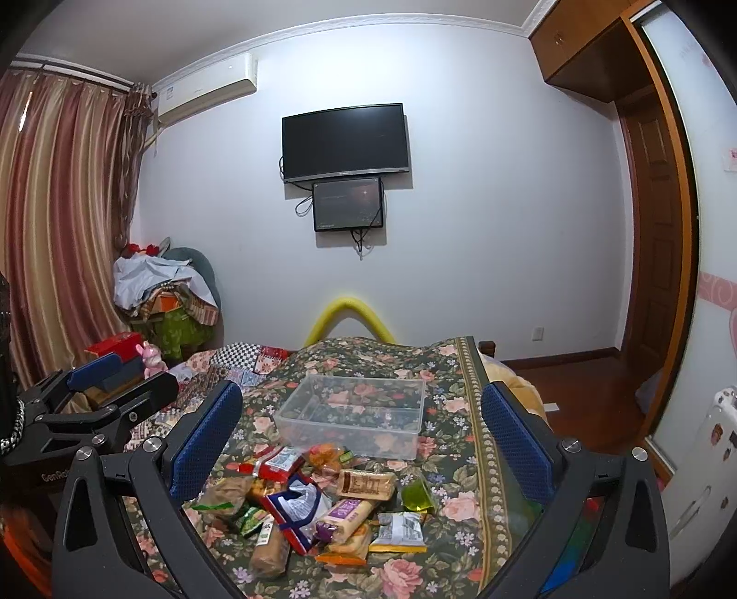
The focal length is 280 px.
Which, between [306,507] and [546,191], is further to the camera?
[546,191]

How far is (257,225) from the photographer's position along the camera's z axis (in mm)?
1659

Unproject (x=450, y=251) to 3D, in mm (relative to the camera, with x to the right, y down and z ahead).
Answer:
(529, -316, 1583)

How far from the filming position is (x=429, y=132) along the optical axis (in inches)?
55.47

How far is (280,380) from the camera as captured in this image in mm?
735

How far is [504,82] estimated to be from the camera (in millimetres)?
1236

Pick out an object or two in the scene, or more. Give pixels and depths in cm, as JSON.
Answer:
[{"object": "box", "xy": [352, 407], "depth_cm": 59.1}, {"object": "green jelly cup", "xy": [417, 495], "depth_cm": 30.8}]

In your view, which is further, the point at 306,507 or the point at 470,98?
the point at 470,98

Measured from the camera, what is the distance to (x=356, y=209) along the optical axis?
1501 mm

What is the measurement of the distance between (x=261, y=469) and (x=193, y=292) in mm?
1484

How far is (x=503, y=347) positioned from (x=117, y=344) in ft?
7.013

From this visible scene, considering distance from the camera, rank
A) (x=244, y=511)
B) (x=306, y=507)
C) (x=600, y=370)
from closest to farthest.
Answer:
(x=306, y=507), (x=244, y=511), (x=600, y=370)

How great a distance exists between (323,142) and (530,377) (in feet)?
6.488

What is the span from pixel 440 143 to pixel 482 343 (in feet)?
3.786

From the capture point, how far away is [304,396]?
22.20 inches

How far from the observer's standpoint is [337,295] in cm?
171.7

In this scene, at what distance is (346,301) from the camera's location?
5.557ft

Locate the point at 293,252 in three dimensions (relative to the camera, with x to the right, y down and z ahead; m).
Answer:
(-0.402, -0.323, 1.679)
